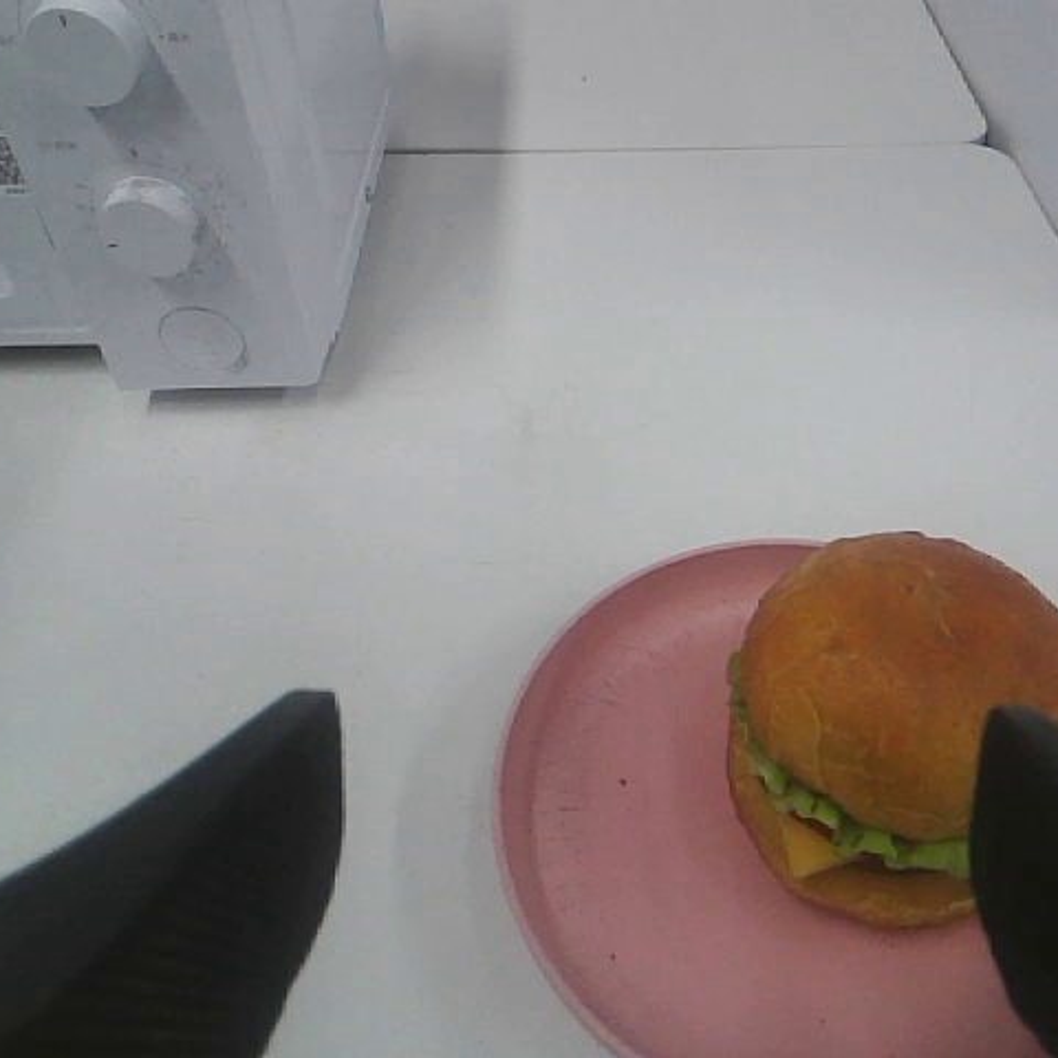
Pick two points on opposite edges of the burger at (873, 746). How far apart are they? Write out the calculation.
True span: about 11.7 cm
Endpoints: (774, 871), (1013, 571)
Span in the image = sqrt((1013 - 774)^2 + (871 - 571)^2) = 384 px
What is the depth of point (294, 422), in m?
0.517
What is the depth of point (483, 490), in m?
0.489
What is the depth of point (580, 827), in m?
0.371
